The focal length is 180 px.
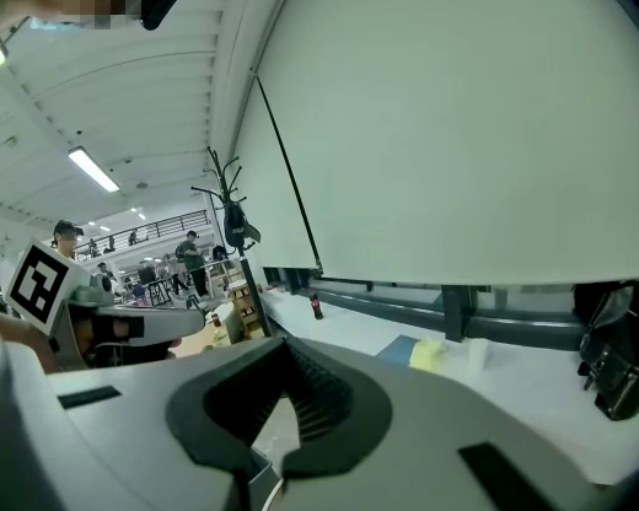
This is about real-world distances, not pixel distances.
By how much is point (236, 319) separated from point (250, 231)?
141.5 centimetres

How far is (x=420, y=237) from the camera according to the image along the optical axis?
68.7 cm

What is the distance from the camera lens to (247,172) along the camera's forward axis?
2.07 meters

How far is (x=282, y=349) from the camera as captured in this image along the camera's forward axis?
98 millimetres

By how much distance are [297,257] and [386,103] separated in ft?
4.14

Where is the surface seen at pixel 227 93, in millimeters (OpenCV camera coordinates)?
(-862, -1650, 1357)

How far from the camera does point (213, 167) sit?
2.82 metres

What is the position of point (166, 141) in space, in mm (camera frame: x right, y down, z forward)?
(-2080, -1615, 1798)

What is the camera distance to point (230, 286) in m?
2.05

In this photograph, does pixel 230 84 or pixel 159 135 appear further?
pixel 159 135

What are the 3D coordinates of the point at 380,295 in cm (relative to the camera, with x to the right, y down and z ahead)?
(45.2, 29.3, 135.9)

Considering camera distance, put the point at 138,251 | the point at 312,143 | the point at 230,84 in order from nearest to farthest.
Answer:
1. the point at 312,143
2. the point at 230,84
3. the point at 138,251

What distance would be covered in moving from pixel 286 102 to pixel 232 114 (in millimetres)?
1165

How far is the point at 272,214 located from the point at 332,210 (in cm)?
93.0

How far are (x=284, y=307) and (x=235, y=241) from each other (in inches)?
40.39

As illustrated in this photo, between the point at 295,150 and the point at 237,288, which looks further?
the point at 237,288

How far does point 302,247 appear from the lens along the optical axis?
1.48m

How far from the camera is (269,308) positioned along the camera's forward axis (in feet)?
7.19

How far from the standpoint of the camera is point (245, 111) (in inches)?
63.34

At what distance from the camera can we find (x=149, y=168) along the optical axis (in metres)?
2.08

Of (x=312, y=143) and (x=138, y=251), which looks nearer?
(x=312, y=143)

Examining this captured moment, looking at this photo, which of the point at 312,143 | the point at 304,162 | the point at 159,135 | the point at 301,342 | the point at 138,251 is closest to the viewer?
the point at 301,342

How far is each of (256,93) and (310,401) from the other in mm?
2044
